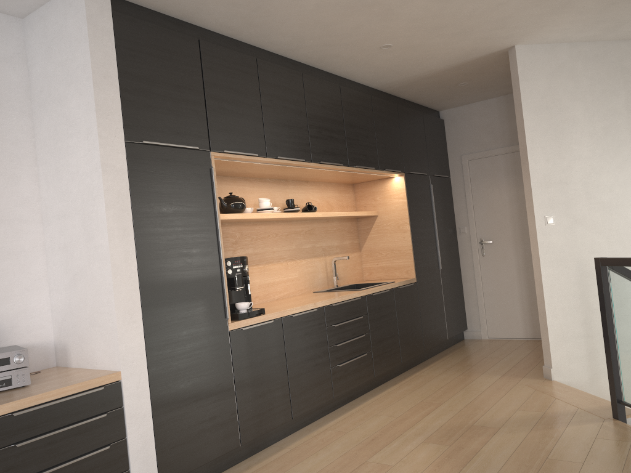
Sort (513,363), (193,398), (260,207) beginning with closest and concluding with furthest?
(193,398) → (260,207) → (513,363)

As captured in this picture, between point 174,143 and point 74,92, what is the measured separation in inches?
22.2

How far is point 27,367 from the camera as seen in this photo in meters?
2.54

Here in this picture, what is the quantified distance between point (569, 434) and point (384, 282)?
225 cm

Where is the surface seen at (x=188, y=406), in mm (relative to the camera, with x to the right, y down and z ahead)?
(-695, 927, 2984)

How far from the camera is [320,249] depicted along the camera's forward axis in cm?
516

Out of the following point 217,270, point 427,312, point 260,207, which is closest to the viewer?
point 217,270

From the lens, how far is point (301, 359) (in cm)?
382

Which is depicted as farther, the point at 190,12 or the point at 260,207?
the point at 260,207

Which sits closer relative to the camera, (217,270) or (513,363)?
(217,270)

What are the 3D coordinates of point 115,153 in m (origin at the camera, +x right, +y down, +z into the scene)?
(-1.01, -0.42, 2.77)

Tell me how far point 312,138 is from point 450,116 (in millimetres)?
2785

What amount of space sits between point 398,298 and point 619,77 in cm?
264

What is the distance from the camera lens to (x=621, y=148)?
14.8 feet

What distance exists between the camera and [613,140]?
14.8ft

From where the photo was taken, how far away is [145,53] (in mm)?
2984

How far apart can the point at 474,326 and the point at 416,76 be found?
3.00m

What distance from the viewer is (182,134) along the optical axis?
10.3 ft

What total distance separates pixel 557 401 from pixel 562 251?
1.22 metres

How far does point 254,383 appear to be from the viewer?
3420 mm

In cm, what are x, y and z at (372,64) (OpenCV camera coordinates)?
(47, -142, 451)

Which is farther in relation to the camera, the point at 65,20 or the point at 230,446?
the point at 230,446

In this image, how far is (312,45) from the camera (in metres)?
3.94
